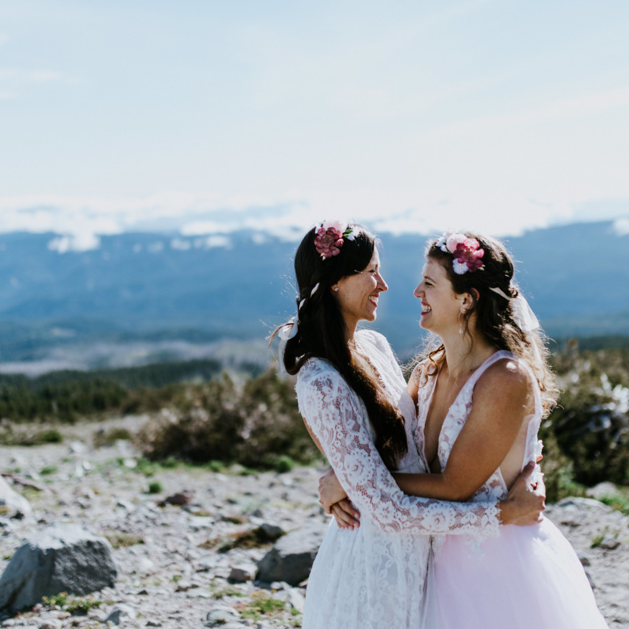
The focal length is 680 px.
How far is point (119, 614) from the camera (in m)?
5.254
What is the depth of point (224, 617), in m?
5.305
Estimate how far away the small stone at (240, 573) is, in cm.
621.1
